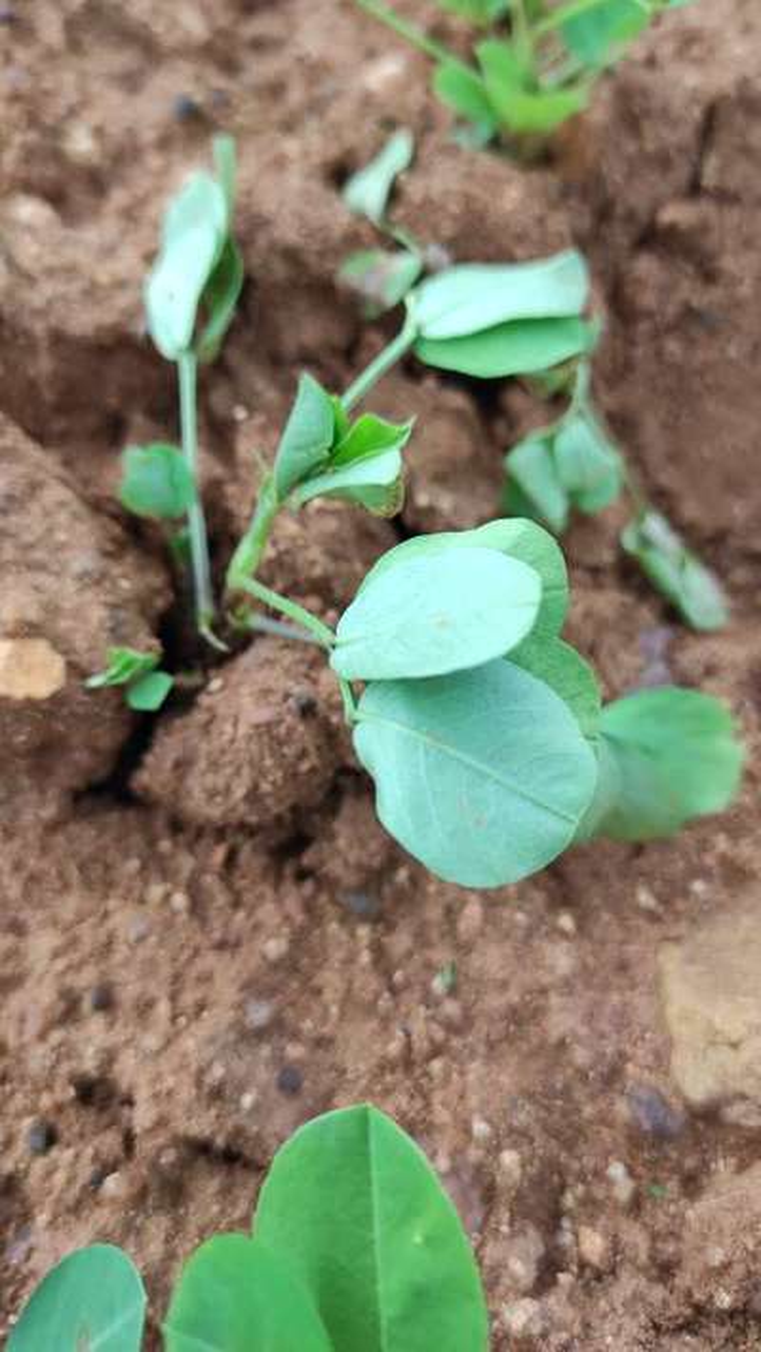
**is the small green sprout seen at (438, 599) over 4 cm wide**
yes

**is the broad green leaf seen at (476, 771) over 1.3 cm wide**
yes

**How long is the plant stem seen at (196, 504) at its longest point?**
5.1 cm

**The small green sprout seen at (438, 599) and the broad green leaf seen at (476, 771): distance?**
2.6 cm

